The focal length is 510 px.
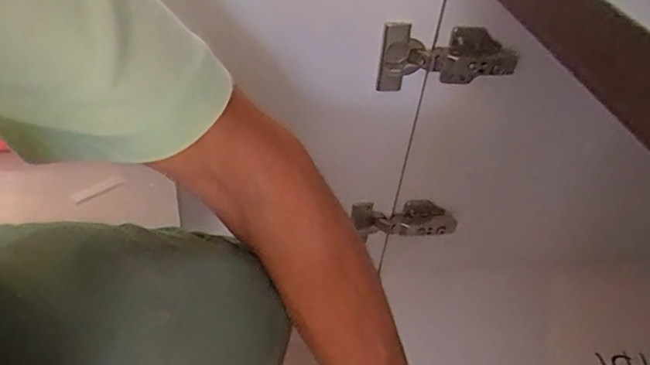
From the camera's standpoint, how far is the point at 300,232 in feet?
0.926

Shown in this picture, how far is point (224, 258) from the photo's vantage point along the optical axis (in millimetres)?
288

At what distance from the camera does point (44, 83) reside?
0.216 m

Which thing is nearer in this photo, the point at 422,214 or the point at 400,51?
the point at 400,51

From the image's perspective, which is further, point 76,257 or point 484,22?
point 484,22

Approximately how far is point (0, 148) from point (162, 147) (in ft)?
2.751

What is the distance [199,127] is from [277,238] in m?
0.074

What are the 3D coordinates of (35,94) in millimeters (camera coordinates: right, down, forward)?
(-125, -38, 221)

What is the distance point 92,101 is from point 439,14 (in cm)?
29.9

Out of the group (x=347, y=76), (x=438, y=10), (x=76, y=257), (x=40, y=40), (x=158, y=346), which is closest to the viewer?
(x=40, y=40)

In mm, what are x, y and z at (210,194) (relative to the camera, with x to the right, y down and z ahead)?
(-64, 7, 284)

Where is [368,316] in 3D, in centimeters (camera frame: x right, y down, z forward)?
(2.6, 7.9, 29.9)

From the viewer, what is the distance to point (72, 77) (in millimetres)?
215

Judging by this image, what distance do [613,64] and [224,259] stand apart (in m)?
0.225

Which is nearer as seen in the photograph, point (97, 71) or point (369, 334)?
point (97, 71)

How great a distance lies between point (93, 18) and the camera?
0.703 ft

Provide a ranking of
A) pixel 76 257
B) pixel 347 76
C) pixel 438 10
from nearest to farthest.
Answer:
pixel 76 257, pixel 438 10, pixel 347 76

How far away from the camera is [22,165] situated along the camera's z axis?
90.3cm

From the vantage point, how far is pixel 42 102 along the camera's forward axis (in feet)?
0.732

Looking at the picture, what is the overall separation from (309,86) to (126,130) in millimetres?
290

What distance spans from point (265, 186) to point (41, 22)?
0.127 m

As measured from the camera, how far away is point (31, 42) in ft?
0.675

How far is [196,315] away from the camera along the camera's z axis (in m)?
0.261
